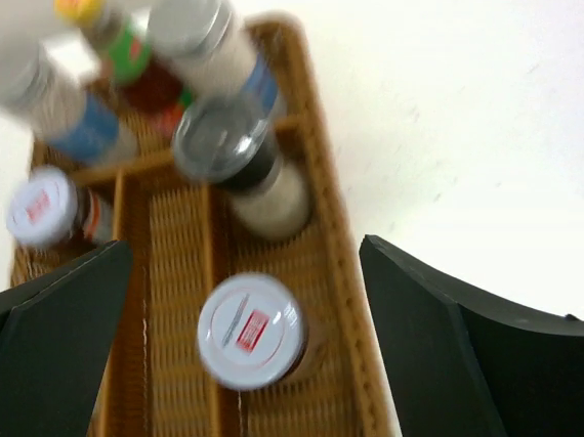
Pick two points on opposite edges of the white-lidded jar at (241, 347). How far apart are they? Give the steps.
True size: about 6.2 cm
Edge pixels: (211, 373), (296, 302)
Size in the image = sqrt((296 - 211)^2 + (373 - 302)^2) = 111 px
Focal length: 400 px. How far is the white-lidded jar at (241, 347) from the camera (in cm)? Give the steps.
Distance = focal length * true size / size in the image = 400 * 6.2 / 111 = 22.3 cm
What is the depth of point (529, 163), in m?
0.32
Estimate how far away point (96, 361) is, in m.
0.12
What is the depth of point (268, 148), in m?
0.25
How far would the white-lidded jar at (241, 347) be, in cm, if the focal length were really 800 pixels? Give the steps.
Distance = focal length * true size / size in the image = 800 * 6.2 / 111 = 44.7 cm
